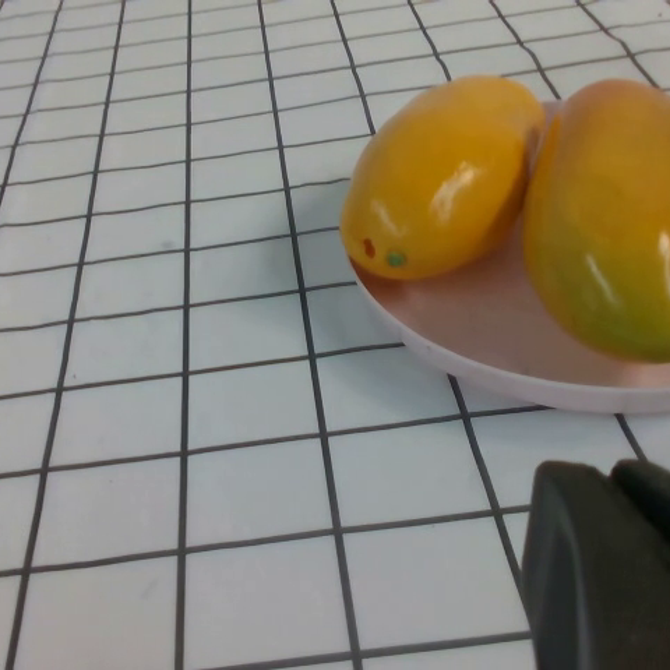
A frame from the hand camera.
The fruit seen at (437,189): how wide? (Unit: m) It's about 0.062 meters across.
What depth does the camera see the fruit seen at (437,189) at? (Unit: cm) Approximately 29.7 centimeters.
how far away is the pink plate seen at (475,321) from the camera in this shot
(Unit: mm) It's 317 millimeters away.
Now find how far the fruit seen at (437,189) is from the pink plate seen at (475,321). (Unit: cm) It's about 5.3 centimeters.
